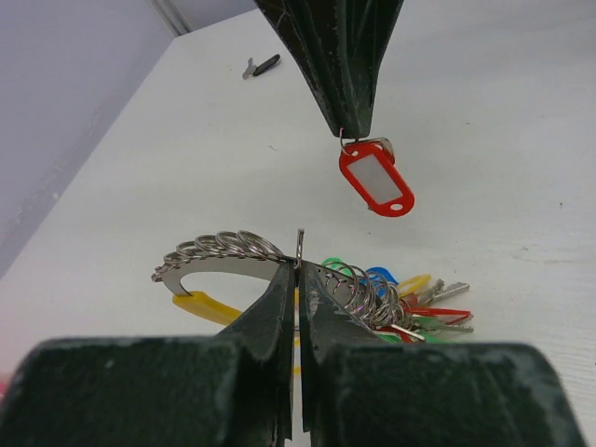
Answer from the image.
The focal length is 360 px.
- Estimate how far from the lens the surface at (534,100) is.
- ~29.2 cm
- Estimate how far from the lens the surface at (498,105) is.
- ~30.4 cm
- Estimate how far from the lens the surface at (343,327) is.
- ~8.2 cm
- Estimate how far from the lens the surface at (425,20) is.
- ~41.7 cm
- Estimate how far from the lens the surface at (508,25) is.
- ~35.4 cm
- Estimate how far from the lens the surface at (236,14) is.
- ~73.4 cm
